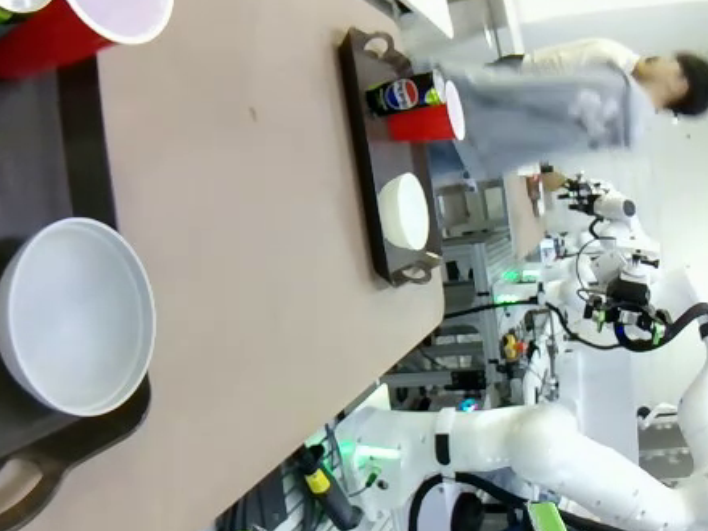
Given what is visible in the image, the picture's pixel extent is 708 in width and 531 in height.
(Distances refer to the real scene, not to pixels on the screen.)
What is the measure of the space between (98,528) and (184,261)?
249mm

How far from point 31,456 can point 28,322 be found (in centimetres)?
9.1

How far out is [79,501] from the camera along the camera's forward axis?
384mm

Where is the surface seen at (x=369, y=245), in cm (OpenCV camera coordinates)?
(2.5, -3.3, 95.6)

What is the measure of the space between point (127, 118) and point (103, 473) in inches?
11.68

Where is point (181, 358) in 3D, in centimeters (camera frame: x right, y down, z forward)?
(-15.8, 8.3, 51.3)

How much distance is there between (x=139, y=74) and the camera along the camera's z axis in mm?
483

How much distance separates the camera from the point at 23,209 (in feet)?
1.133

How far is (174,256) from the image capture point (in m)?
0.514

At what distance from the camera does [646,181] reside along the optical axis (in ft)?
13.970

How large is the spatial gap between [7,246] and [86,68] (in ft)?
0.465

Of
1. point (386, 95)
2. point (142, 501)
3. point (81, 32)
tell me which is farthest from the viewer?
point (386, 95)

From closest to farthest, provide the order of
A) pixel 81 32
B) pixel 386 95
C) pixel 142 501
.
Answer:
pixel 81 32
pixel 142 501
pixel 386 95

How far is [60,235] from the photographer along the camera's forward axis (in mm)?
343

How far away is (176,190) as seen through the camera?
523mm

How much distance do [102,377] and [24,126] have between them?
7.09 inches

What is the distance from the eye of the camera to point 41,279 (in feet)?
1.125

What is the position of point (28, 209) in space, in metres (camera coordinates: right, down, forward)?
(-0.218, -0.041, 0.350)

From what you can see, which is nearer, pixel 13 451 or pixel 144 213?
pixel 13 451

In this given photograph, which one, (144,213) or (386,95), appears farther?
(386,95)

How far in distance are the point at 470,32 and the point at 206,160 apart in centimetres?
385.5

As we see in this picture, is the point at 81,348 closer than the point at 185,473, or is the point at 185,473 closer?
the point at 81,348

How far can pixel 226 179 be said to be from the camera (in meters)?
0.594
